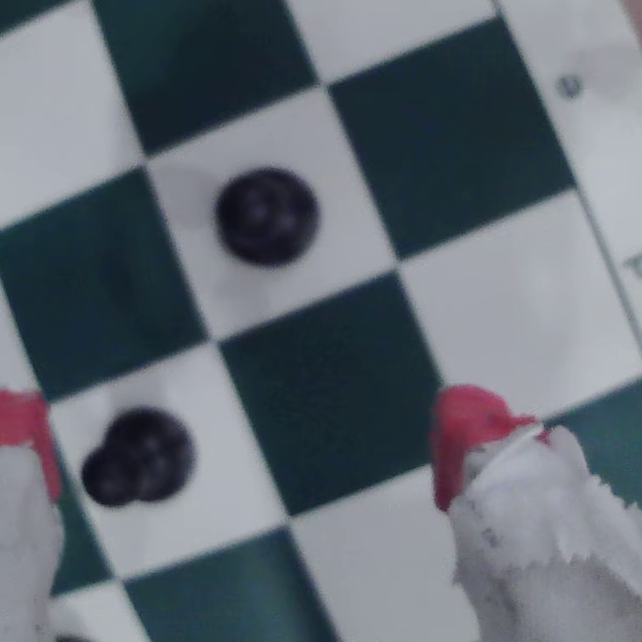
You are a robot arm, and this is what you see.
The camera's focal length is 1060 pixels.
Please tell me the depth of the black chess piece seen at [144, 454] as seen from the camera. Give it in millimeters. 176
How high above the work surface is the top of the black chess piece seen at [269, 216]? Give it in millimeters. 27
